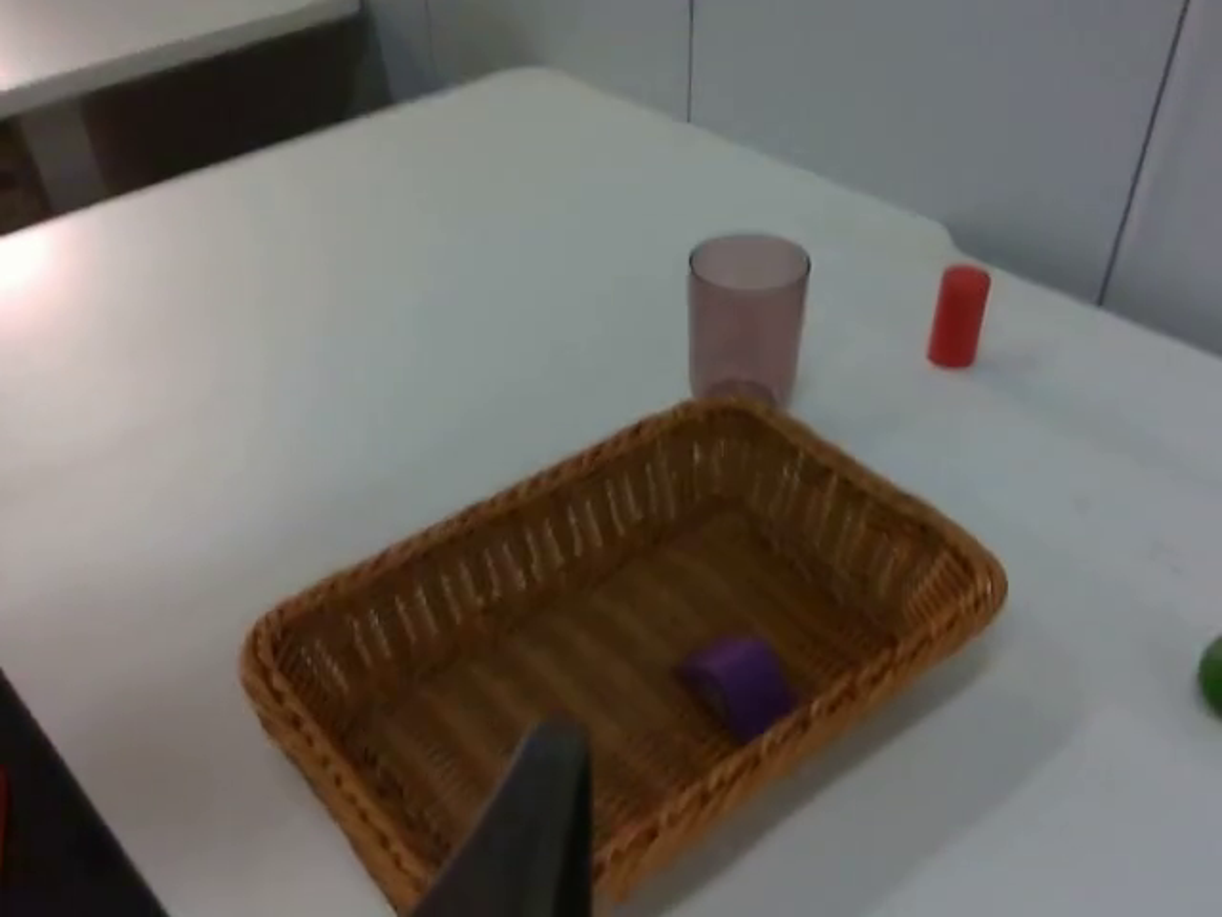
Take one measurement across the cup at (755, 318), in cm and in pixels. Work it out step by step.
Real span ~ 6.5 cm
Edges: (689, 311), (803, 324)
Span in pixels = sqrt((803 - 689)**2 + (324 - 311)**2) = 115 px
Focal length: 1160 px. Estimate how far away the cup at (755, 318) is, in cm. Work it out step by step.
Distance from the camera = focal length * real span / span in pixels = 1160 * 6.5 / 115 = 65.6 cm
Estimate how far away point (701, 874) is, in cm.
46.7
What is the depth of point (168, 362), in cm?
76.9
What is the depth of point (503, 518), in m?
0.549
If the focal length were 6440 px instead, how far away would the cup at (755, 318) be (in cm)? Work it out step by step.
Distance from the camera = focal length * real span / span in pixels = 6440 * 6.5 / 115 = 364.0 cm
